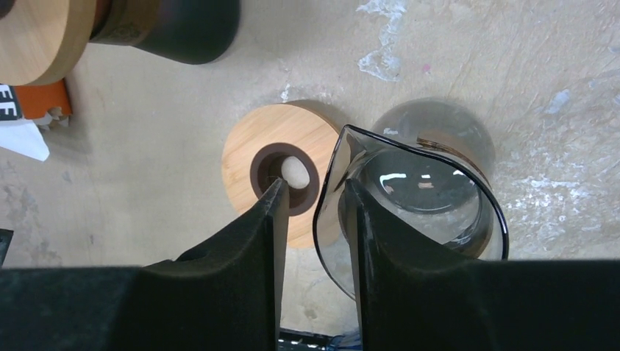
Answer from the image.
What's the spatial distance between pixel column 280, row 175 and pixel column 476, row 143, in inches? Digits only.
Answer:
6.2
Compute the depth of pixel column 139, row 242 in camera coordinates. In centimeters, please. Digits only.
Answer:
38.5
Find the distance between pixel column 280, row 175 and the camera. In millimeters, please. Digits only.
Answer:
282
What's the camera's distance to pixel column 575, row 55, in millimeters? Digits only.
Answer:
184
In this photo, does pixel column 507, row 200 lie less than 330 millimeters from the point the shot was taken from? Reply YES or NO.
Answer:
YES.
